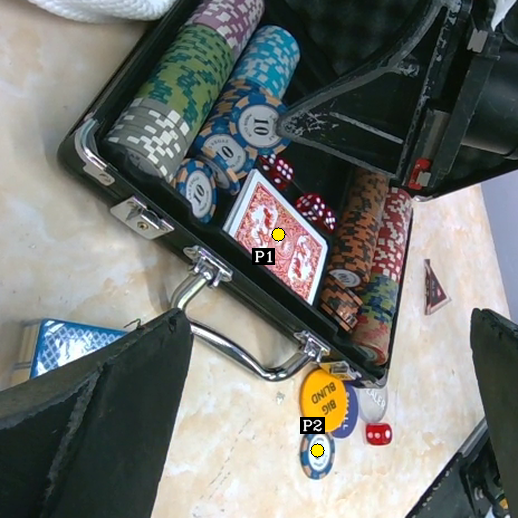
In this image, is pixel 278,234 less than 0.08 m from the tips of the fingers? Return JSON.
{"answer": false}
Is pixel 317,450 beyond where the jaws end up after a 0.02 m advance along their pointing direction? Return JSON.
{"answer": true}
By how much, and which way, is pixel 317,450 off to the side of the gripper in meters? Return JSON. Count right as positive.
{"right_m": -0.01}
